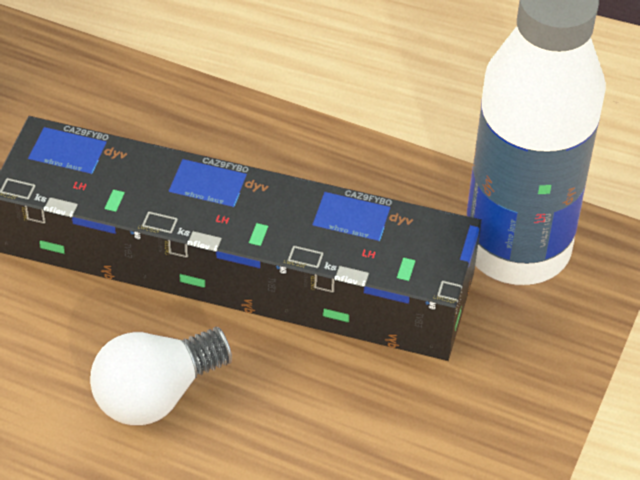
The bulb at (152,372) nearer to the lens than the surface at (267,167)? yes
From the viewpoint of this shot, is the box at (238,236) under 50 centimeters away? no
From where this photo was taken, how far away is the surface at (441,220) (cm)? around 78.3 centimeters
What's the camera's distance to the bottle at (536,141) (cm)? around 74.0 centimeters
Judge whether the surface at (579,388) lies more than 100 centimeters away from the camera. no
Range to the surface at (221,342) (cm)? around 76.0 centimeters
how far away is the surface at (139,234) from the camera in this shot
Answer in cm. around 77.7 centimeters
